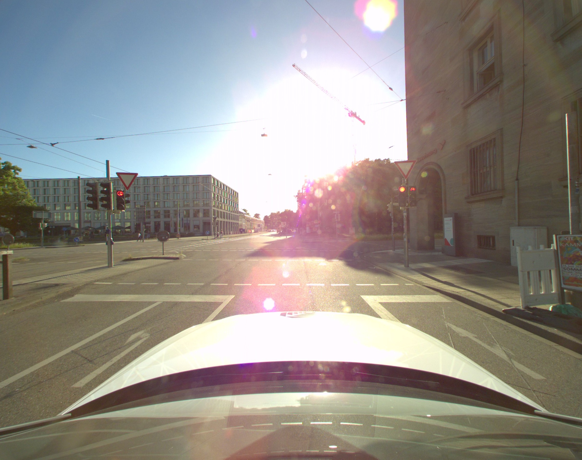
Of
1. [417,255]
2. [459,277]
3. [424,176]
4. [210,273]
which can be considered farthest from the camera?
[424,176]

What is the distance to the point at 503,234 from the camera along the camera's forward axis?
25.9 feet

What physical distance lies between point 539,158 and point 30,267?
67.2ft

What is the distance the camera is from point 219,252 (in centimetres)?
1541

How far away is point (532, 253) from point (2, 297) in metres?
10.9

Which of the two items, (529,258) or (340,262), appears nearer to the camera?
(529,258)

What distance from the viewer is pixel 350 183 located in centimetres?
4175

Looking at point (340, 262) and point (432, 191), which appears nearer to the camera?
point (340, 262)

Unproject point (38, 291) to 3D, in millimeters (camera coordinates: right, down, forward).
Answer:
(-6493, 1560, 5521)

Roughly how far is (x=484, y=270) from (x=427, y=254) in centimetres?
409

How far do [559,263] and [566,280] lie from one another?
269 mm

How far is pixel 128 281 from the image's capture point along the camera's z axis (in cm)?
665

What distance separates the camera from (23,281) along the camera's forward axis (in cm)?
706

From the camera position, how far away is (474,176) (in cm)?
915

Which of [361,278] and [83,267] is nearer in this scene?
[361,278]

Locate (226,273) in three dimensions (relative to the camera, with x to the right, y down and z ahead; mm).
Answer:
(-2496, 1601, 7899)

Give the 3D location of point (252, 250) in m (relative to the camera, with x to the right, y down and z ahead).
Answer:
(-3.20, 1.63, 16.53)

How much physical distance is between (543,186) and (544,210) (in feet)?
2.37

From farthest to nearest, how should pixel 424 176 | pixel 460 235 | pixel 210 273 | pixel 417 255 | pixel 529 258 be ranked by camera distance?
1. pixel 424 176
2. pixel 417 255
3. pixel 460 235
4. pixel 210 273
5. pixel 529 258

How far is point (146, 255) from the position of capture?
14.4m

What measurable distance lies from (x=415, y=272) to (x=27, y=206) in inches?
2259

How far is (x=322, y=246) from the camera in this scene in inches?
748

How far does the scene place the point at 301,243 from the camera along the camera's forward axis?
76.0 ft
